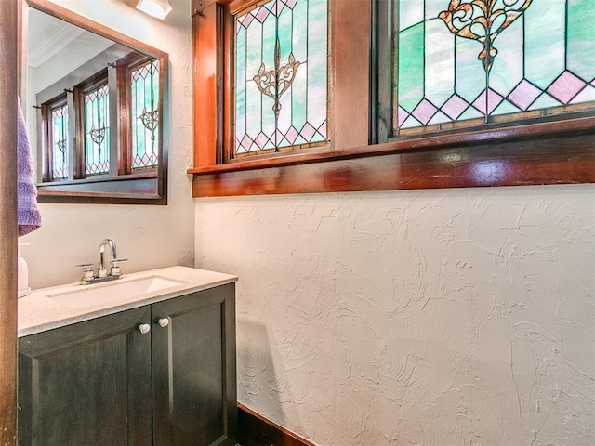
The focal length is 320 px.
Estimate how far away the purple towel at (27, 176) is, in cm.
77.8
